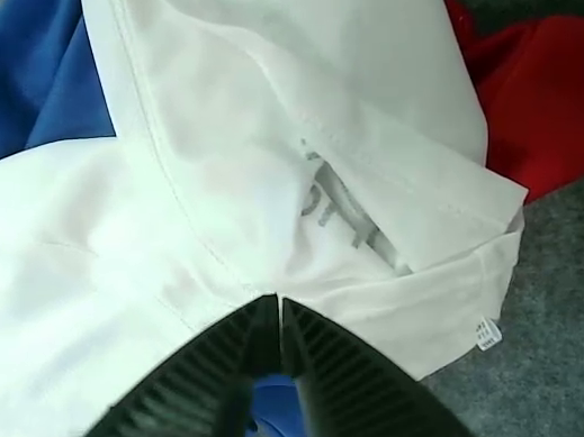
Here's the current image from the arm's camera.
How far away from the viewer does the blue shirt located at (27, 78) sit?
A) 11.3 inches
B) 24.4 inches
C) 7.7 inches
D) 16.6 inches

C) 7.7 inches

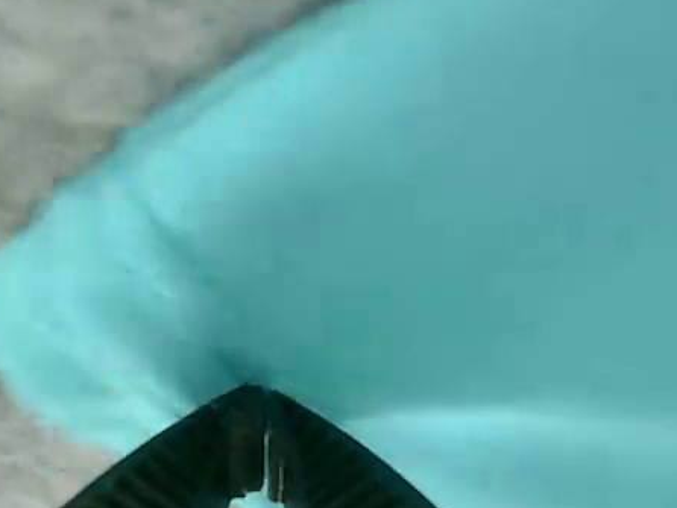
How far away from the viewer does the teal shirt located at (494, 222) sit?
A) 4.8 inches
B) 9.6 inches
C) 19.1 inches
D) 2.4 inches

A) 4.8 inches

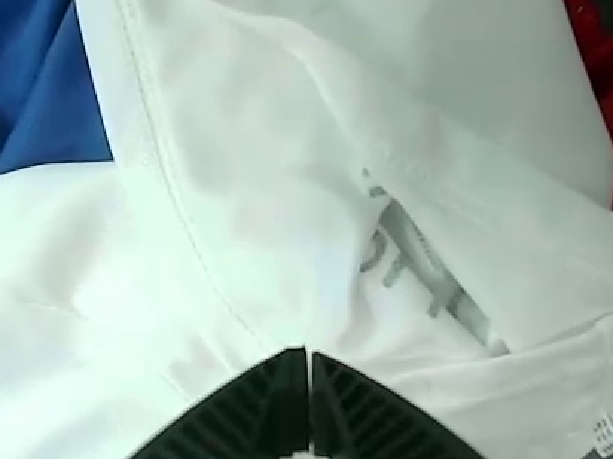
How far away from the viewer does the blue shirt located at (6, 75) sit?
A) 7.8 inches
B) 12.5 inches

A) 7.8 inches

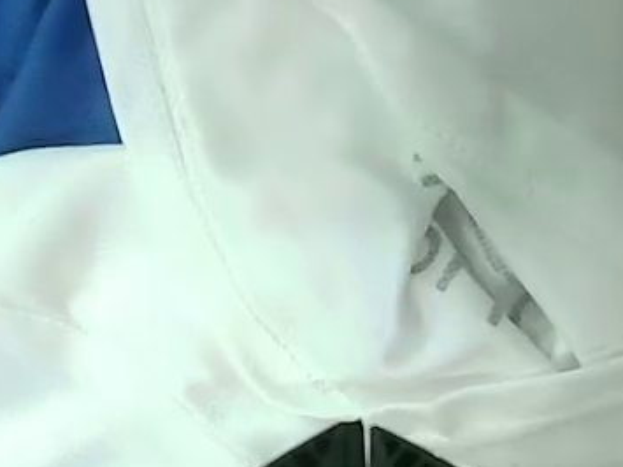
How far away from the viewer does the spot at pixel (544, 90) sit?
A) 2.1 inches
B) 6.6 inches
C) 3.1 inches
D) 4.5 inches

B) 6.6 inches

